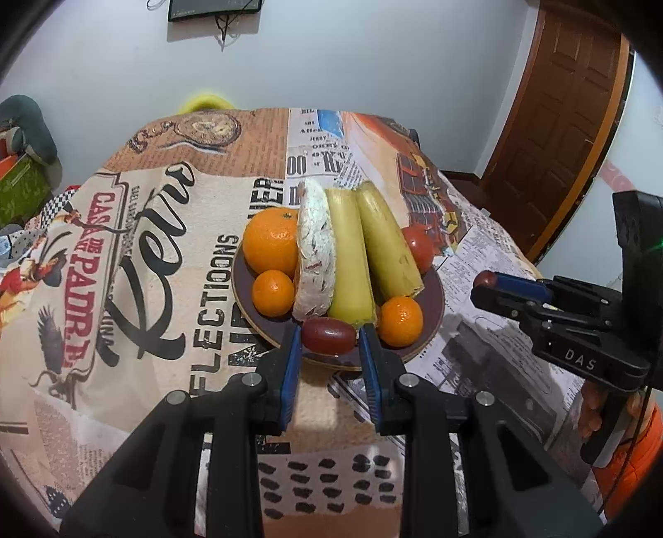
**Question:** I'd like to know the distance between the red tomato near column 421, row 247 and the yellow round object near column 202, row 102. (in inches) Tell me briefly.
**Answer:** My estimate is 45.9 inches.

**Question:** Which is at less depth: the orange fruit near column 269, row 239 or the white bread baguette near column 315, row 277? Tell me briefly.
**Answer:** The white bread baguette is closer.

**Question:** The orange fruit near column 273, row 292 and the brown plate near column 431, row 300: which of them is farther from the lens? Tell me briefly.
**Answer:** The brown plate, I'd say.

